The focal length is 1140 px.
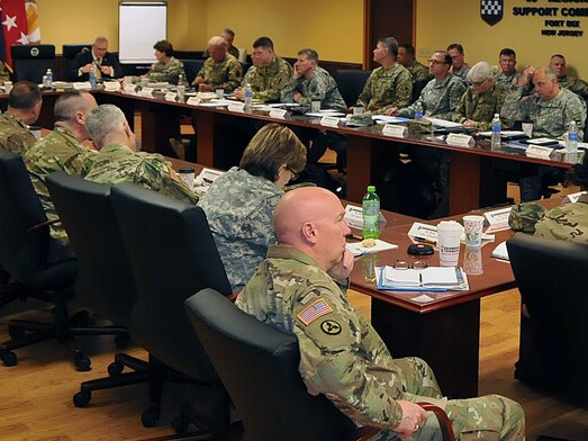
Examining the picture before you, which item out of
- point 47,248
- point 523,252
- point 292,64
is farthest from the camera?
point 292,64

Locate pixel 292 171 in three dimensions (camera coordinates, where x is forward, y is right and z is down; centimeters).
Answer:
(396, 0, -17)

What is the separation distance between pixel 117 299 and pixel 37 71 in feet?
32.2

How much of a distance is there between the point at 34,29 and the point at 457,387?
12.9 m

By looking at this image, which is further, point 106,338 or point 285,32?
point 285,32

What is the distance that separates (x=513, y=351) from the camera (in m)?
5.14

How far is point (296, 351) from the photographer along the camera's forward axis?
2.51m

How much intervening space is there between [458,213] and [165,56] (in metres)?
5.95

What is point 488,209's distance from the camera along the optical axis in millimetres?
4920

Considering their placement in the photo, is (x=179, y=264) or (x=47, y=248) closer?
(x=179, y=264)

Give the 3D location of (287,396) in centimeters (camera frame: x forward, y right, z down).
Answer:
(255, -1, 39)

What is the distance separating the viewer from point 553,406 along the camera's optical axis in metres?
4.44

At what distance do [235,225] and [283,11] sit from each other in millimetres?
11801

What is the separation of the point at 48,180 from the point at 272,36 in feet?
37.7

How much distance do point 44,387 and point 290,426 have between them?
241cm

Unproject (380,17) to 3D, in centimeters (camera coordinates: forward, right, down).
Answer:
(1374, 105, -245)

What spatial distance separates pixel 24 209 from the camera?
4.85 m

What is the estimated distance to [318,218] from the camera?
2.86m

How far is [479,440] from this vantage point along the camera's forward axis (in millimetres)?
2935

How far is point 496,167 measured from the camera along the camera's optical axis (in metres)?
7.93

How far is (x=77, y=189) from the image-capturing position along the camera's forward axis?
408 centimetres

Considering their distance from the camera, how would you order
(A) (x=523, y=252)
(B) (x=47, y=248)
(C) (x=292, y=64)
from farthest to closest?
(C) (x=292, y=64), (B) (x=47, y=248), (A) (x=523, y=252)

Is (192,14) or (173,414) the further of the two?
(192,14)
